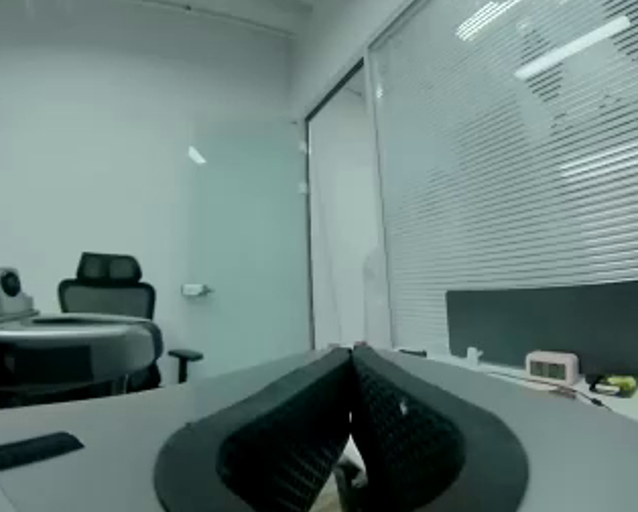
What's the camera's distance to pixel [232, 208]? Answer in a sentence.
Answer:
The distance between the lens and pixel [232, 208] is 7.3 ft.
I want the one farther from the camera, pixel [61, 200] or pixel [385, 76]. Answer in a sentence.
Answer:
Of pixel [61, 200] and pixel [385, 76], the more distant from the viewpoint is pixel [61, 200].
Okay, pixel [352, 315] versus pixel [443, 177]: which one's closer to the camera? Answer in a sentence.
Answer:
Of the two, pixel [352, 315] and pixel [443, 177], the one nearest the camera is pixel [443, 177].
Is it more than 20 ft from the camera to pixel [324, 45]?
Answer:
No.
